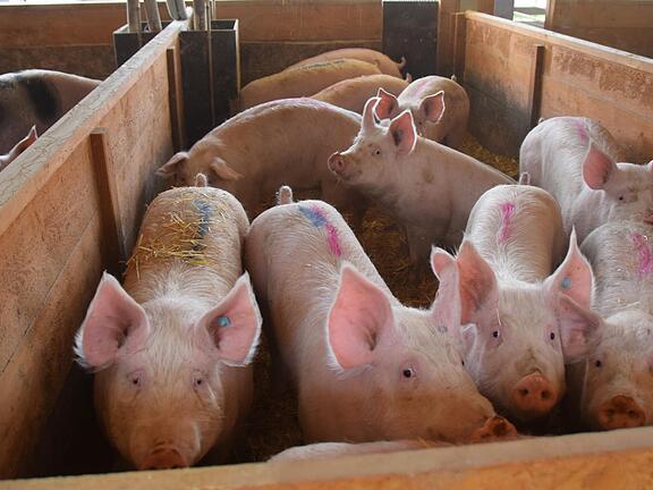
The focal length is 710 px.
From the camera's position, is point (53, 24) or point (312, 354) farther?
point (53, 24)

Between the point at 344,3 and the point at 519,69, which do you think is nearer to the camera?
the point at 519,69

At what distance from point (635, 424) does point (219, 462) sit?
1503 mm

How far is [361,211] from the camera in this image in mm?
5763

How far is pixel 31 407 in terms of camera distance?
93.7 inches

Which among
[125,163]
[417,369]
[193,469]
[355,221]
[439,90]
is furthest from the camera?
[439,90]

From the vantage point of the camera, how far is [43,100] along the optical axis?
697cm

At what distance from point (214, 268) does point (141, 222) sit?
1131mm

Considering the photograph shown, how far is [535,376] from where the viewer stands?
2.39 m

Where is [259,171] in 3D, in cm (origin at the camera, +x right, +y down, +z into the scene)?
(-52, -57, 551)

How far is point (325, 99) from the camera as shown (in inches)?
264

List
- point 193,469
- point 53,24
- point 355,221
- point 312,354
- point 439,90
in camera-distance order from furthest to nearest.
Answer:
1. point 53,24
2. point 439,90
3. point 355,221
4. point 312,354
5. point 193,469

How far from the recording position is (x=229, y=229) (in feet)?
12.1

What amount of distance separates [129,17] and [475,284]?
16.4 ft

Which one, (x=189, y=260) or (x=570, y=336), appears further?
(x=189, y=260)

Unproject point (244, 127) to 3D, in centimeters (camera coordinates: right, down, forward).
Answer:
(-64, -91, 554)

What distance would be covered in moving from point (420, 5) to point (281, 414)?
240 inches

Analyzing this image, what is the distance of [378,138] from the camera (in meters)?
4.93

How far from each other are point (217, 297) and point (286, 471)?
1711 millimetres

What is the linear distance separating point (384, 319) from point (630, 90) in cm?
314

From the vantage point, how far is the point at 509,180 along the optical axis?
4923 millimetres

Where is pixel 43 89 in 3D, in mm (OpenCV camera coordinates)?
(-2735, -1509, 6970)

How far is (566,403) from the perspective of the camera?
113 inches
